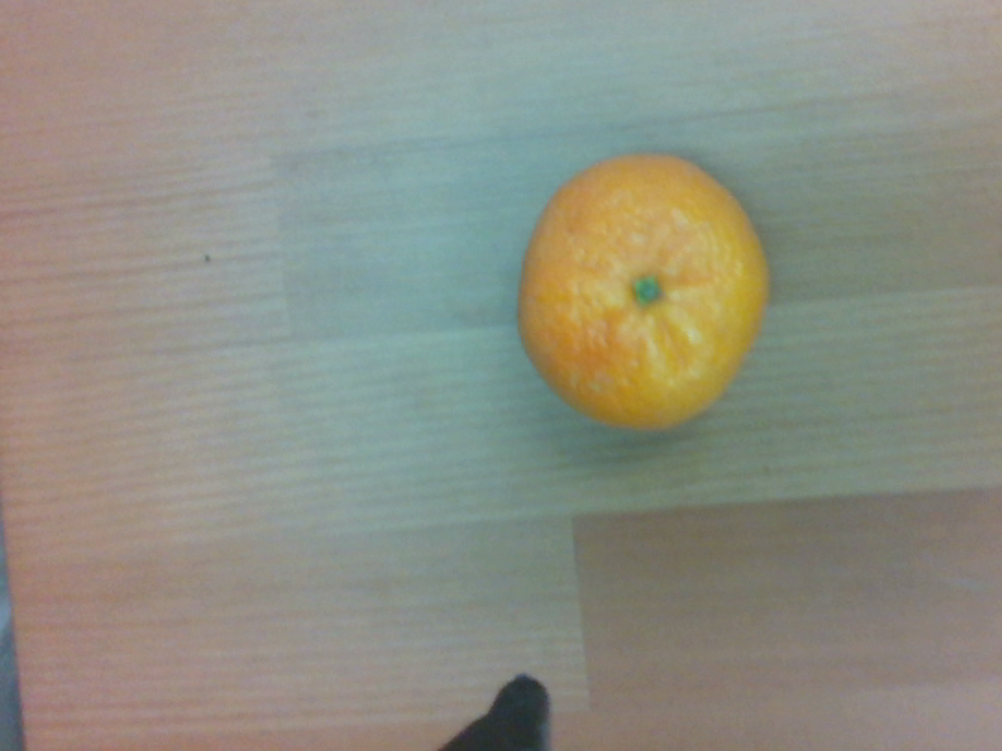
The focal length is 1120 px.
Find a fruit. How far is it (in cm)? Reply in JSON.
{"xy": [642, 296], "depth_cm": 22.1}
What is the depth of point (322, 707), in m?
0.263
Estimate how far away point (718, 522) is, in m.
0.262
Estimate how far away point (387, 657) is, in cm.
26.3
